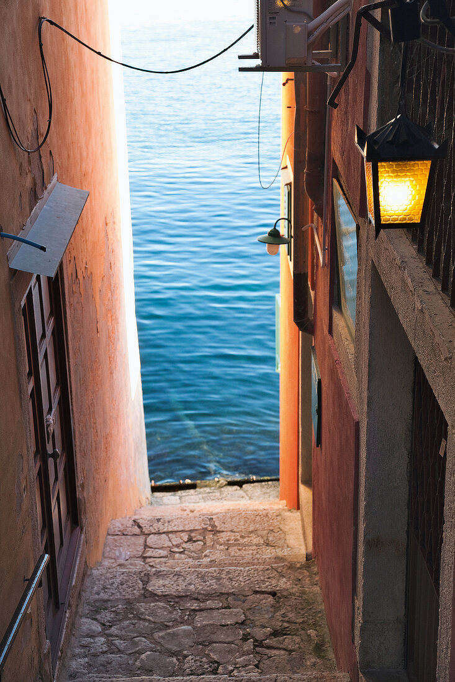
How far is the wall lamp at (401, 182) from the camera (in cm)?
256.4
